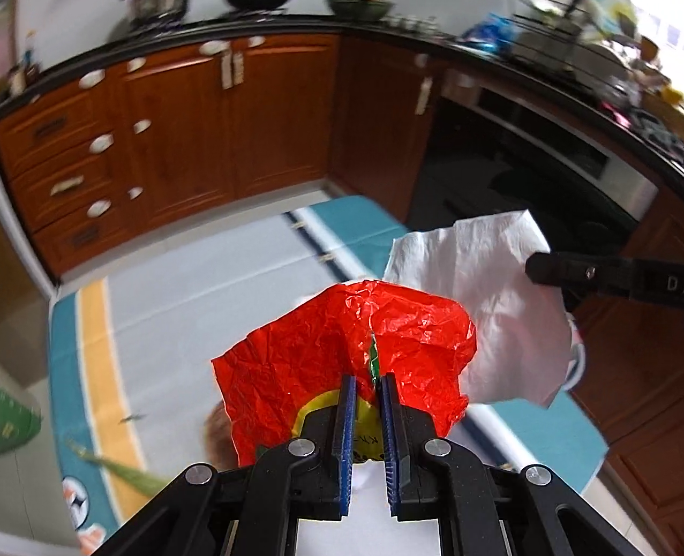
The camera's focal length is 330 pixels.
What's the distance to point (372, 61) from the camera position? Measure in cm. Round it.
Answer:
93 cm.
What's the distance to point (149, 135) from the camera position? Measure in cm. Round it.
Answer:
88 cm.
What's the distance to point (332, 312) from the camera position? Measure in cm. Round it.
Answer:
14 cm.
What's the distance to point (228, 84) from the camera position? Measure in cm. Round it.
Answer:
92 cm.
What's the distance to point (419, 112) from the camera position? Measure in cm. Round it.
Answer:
84 cm.
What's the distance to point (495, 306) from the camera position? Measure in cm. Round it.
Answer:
18 cm.
